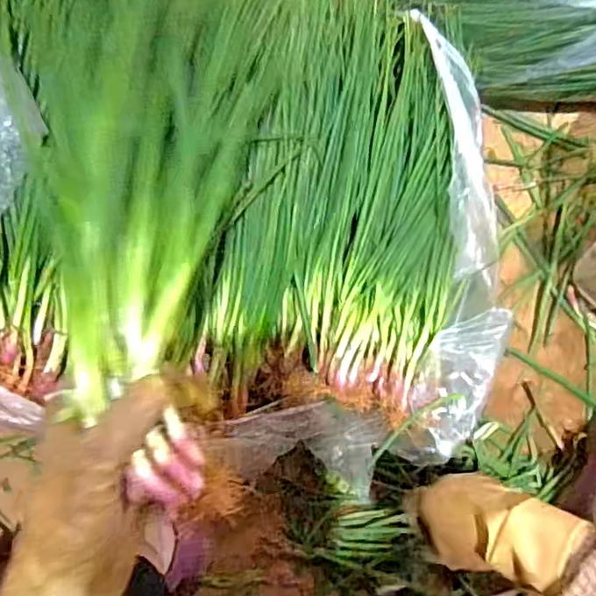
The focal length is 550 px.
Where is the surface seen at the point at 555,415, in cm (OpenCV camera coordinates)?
(32.3, 14.4, 72.5)

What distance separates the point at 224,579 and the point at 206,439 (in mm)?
192

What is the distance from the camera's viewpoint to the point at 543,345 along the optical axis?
2.427 feet

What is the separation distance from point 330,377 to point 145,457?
1.257 feet

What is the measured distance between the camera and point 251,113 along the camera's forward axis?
54.3 cm

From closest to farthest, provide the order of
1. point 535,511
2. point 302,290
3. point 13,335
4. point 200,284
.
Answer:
point 535,511 < point 13,335 < point 200,284 < point 302,290

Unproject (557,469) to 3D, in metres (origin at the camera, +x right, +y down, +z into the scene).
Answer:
(0.314, 0.204, 0.705)

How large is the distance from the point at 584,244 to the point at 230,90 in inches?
20.00

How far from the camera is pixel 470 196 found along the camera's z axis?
674 millimetres

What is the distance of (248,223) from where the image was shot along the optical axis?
0.56 m

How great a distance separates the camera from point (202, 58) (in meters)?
0.52

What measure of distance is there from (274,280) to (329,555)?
343mm

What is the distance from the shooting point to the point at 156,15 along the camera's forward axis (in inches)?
19.56

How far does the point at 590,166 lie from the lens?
0.77 metres

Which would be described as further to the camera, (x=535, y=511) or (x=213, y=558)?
(x=213, y=558)

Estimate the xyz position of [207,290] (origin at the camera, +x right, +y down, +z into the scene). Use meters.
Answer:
(-0.090, -0.009, 0.543)

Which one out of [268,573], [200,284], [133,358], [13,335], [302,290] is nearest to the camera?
[133,358]

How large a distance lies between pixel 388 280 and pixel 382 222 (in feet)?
0.23

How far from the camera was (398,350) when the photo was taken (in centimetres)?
65.9

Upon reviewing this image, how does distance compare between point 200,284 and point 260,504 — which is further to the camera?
point 260,504

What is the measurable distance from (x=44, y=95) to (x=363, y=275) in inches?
15.07

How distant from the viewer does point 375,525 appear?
27.19 inches

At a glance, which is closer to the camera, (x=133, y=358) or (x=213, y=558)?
(x=133, y=358)
